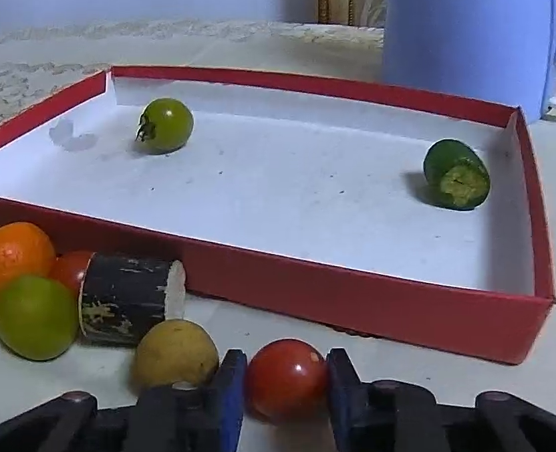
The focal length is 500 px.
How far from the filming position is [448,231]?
238mm

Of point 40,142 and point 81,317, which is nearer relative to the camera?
point 81,317

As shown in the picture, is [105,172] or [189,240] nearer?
[189,240]

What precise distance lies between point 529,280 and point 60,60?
58.0 centimetres

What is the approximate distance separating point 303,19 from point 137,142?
85.3cm

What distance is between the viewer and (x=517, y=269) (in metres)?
0.20

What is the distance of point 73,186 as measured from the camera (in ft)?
0.95

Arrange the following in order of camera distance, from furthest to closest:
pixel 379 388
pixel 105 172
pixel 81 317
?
pixel 105 172 → pixel 81 317 → pixel 379 388

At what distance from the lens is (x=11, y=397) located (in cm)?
15.6

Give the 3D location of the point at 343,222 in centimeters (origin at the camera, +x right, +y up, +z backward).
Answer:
(3.2, 0.2, -24.4)

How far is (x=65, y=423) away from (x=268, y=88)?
301 millimetres

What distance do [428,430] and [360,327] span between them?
106 millimetres

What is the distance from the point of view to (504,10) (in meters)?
0.32

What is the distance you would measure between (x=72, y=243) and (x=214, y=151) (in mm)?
131

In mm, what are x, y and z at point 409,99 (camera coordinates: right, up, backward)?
(86, 83, -314)

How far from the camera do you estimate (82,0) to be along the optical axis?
1.06 m

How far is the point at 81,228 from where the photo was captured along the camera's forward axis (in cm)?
20.0

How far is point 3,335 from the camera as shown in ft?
0.55

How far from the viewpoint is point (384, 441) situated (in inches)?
3.63

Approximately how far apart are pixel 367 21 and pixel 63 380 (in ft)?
3.21

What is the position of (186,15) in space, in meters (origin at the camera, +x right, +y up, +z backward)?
(-0.212, 0.488, -1.076)

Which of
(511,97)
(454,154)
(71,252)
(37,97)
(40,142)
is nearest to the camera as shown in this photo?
(71,252)

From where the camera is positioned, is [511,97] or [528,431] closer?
[528,431]
